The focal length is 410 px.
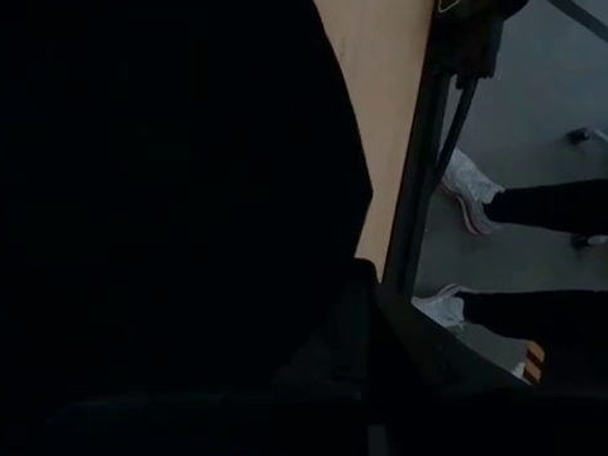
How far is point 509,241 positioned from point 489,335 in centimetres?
31.8

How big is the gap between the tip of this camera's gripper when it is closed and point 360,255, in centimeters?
10.7

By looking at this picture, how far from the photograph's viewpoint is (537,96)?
1.426 m

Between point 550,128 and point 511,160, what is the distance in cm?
24.9

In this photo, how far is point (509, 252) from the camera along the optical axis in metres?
1.317

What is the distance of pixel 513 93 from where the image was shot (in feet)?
4.544

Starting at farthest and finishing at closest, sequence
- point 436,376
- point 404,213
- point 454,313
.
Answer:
point 454,313 > point 404,213 > point 436,376

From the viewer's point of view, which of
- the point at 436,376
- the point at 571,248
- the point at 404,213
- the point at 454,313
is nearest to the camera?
the point at 436,376

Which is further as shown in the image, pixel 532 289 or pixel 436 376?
pixel 532 289

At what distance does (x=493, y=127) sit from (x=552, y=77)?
388mm

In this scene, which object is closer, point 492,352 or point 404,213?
point 404,213

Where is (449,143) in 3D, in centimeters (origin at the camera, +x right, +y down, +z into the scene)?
(8.3, -4.8, 22.7)

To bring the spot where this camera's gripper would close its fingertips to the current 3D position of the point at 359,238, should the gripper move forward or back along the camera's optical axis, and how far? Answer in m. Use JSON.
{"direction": "forward", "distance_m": 0.109}

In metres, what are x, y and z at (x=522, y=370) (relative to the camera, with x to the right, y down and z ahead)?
(0.725, 0.472, 1.294)

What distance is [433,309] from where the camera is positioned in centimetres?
113.2

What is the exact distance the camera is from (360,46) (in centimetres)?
22.4

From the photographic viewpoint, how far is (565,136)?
145.6 cm

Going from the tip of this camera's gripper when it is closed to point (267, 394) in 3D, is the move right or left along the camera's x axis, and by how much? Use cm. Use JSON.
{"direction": "left", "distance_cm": 2.1}

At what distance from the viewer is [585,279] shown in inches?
56.69

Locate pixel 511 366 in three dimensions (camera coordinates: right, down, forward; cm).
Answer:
(68.2, 45.6, 128.6)

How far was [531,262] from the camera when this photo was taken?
4.429ft

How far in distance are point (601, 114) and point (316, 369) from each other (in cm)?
194.8

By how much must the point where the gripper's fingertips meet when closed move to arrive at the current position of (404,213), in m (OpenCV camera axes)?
(0.038, -0.028, 0.116)

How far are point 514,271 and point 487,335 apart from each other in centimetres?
23.9

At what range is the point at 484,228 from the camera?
4.043 feet

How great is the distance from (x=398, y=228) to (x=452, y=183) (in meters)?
1.062

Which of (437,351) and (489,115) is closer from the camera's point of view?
(437,351)
